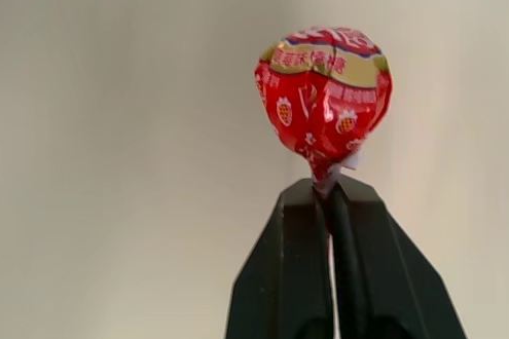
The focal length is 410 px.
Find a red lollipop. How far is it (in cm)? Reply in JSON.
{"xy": [324, 89], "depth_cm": 8.1}
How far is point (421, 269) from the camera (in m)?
0.068
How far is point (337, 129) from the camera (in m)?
0.082
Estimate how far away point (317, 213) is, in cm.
7.8
